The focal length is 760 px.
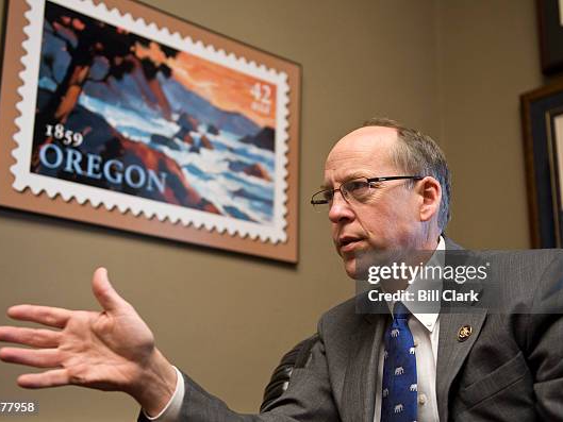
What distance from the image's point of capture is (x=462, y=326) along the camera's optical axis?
5.45ft

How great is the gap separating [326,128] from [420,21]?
884mm

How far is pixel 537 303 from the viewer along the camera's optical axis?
5.18 ft

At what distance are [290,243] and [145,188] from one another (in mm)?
609

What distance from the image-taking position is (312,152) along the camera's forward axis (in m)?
3.01

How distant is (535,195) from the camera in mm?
2994

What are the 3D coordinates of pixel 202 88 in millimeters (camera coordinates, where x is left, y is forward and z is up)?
(282, 2733, 438)

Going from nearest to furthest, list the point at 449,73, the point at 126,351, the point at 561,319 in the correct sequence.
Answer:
the point at 126,351
the point at 561,319
the point at 449,73

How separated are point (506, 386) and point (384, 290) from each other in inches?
17.6

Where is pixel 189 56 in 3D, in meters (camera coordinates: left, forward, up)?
(0.33, 2.72, 0.55)

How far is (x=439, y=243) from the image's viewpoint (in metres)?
1.95

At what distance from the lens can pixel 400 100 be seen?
11.1 ft

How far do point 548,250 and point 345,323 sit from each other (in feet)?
1.82

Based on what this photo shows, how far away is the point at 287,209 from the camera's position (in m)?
2.85

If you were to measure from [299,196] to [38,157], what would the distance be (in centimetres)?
102

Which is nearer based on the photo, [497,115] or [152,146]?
[152,146]

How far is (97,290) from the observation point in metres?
1.24

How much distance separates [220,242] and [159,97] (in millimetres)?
543

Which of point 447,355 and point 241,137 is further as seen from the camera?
point 241,137

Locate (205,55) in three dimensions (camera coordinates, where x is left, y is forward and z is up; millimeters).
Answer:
(273, 2762, 562)

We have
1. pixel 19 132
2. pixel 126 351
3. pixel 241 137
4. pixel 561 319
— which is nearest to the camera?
pixel 126 351

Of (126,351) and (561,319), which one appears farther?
(561,319)

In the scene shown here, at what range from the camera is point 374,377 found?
1769mm
